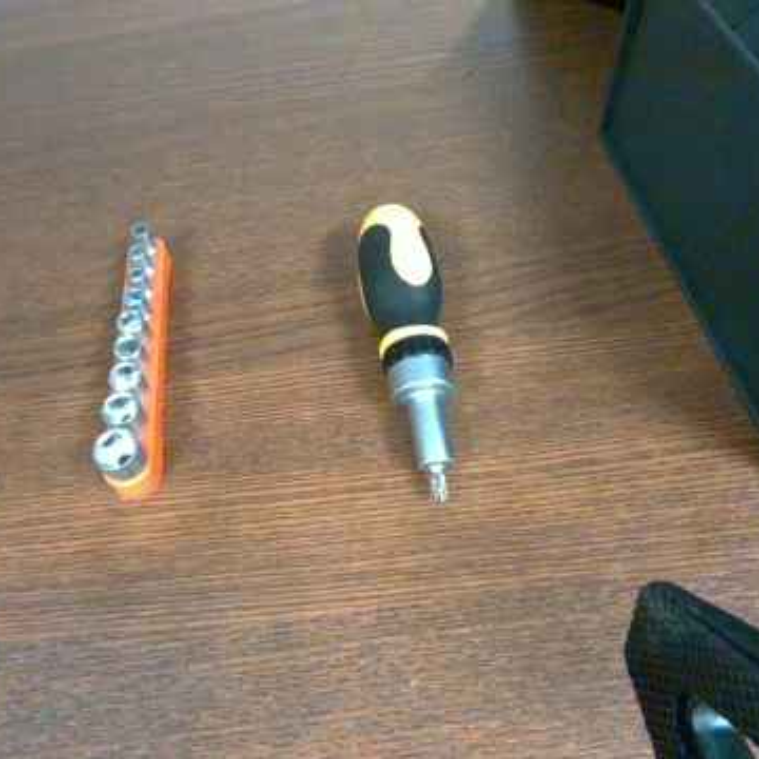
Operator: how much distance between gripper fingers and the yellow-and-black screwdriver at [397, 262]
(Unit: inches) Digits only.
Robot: 6.9
